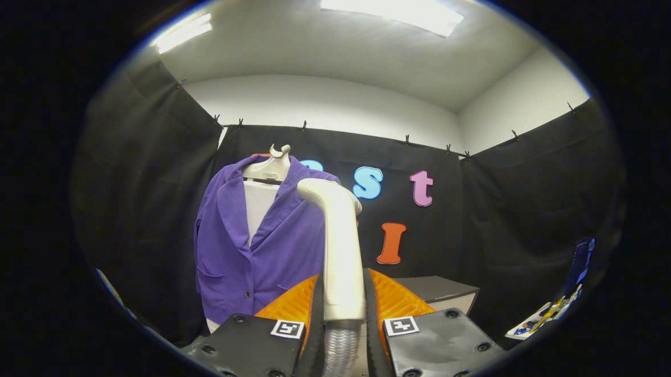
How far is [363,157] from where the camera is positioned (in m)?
1.32

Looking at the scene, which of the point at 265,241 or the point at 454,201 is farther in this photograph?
the point at 454,201

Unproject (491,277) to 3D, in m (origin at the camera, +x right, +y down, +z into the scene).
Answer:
(1.047, 0.685, 0.772)

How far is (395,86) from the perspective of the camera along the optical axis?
2148 mm

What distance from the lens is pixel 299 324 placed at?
0.06m

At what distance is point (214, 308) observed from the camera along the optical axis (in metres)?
0.35

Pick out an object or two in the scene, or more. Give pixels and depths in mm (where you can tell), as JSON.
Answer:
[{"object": "pale hanger", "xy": [269, 167]}, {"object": "garment steamer", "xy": [338, 246], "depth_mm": 129}, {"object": "purple jacket", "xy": [262, 246], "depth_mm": 430}, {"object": "grey-topped table", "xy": [438, 288], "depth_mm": 585}]

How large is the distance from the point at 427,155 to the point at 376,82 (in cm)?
163.2

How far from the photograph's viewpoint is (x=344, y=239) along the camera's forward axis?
13.5cm

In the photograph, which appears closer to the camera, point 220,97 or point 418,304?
point 418,304

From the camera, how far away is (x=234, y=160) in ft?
4.25

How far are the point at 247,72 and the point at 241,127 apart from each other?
170.6cm

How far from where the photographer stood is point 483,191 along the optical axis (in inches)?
43.26

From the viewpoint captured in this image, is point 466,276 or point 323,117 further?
point 323,117

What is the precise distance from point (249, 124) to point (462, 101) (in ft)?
9.10

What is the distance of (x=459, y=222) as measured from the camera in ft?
3.76

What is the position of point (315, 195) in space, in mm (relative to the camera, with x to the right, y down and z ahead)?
(-19, 8, 183)

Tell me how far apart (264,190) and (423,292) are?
2.322ft
